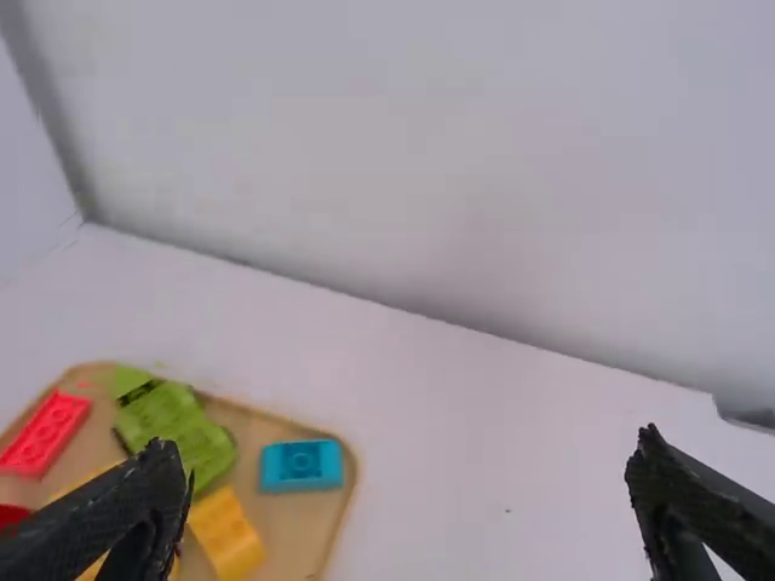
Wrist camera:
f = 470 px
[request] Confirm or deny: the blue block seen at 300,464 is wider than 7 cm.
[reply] No.
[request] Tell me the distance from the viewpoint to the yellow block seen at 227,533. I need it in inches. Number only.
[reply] 12.3
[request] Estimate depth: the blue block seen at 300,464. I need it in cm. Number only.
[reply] 35.5
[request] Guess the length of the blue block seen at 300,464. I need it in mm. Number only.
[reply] 61
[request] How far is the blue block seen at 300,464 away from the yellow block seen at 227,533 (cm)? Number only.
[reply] 6.7
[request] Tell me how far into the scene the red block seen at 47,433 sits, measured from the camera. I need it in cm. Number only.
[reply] 36.1
